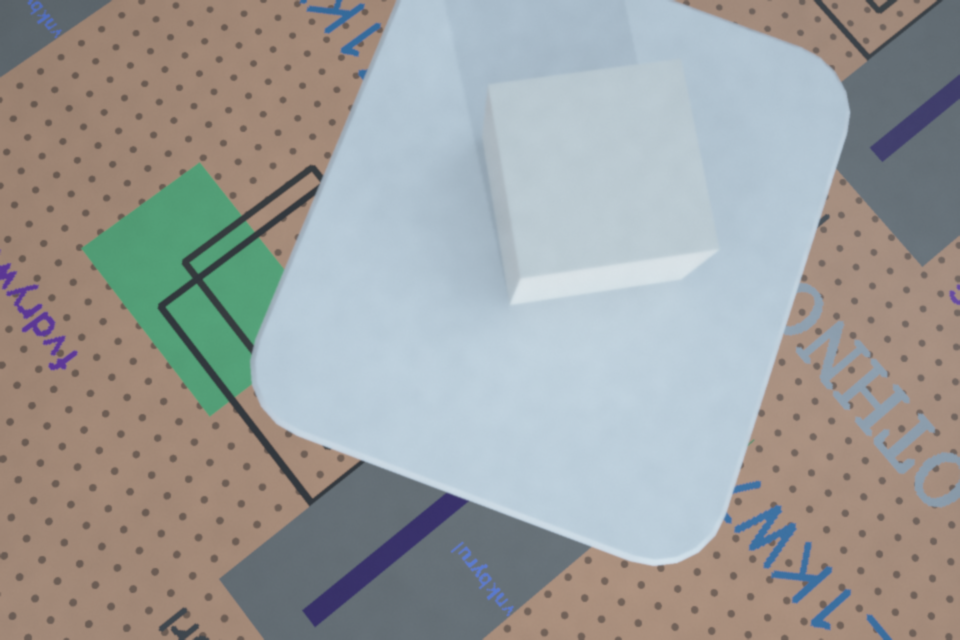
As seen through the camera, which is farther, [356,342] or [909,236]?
[909,236]

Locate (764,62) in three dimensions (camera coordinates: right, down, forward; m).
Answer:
(0.049, -0.044, 0.159)

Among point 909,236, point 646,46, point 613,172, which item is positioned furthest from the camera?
point 909,236

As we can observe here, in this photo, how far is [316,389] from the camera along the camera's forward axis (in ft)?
0.483

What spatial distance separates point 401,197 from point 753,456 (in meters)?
0.233

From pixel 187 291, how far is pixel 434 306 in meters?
0.219

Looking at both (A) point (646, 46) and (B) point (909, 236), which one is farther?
(B) point (909, 236)

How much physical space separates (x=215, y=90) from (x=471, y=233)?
9.44 inches

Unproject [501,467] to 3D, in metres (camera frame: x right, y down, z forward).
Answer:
(0.003, 0.023, 0.146)

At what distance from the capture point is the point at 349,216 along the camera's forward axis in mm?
152

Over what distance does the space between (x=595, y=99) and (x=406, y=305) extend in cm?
4.4

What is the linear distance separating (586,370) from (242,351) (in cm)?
21.9

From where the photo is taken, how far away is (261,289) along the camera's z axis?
13.58 inches

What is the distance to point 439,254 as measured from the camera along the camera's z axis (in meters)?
0.151

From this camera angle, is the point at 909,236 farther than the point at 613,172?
Yes

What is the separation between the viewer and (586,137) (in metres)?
0.133

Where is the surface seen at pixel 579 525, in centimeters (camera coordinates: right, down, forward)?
(1.6, 3.2, 14.5)

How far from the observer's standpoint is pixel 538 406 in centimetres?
14.8

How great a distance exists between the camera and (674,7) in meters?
0.160

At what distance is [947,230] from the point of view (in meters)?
0.359

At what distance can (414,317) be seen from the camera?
150mm

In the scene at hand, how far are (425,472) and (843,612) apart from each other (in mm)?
250

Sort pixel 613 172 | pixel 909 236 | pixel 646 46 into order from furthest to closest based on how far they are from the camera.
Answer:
pixel 909 236
pixel 646 46
pixel 613 172
